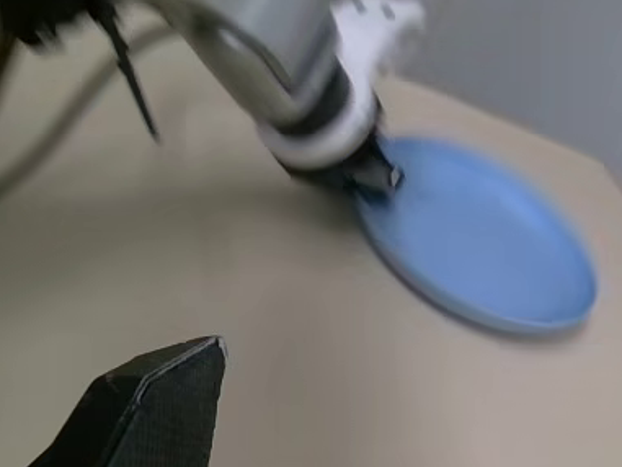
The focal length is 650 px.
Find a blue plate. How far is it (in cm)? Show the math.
Pixel: (466, 234)
Endpoints: (394, 196), (593, 302)
Apparent size = √((593 − 394)² + (302 − 196)²) = 225 px
Physical size ≈ 15.3 cm
Distance from the camera = focal length × physical size / apparent size = 650 × 15.3 / 225 = 44.2 cm
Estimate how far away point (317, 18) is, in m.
0.270
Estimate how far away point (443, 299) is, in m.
0.378
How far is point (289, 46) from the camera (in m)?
0.263
